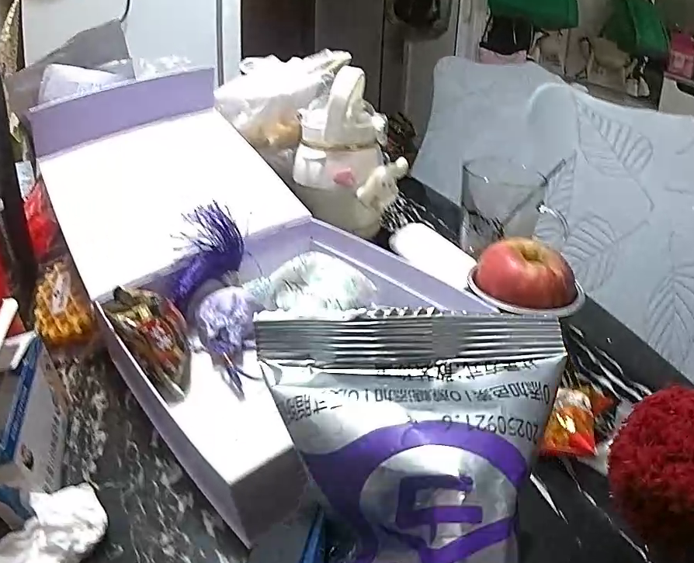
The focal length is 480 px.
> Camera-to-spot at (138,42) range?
89.5 cm.
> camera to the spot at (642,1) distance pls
180.8 cm.
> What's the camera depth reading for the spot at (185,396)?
32.3 cm.
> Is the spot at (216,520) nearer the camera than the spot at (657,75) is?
Yes.
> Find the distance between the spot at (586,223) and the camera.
56.1 cm.
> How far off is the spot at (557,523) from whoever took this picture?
23.0 cm.
